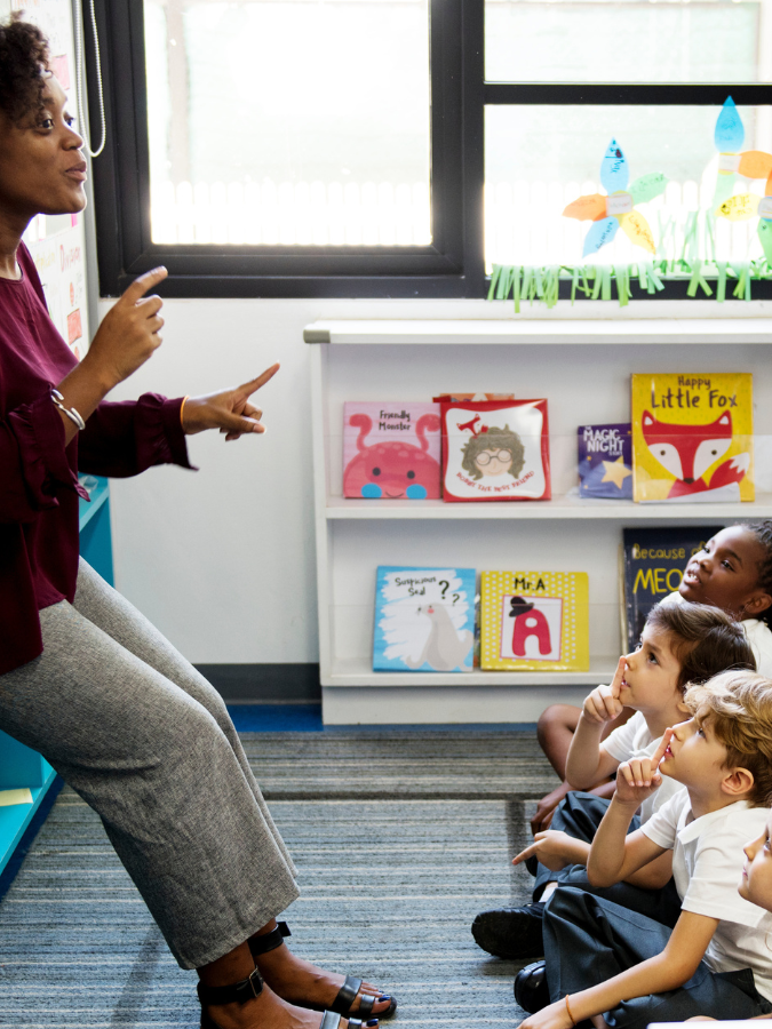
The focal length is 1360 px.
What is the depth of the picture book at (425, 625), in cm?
322.9
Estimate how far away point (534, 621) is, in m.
3.250
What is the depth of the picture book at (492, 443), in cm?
318.0
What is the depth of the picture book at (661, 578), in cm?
325.4
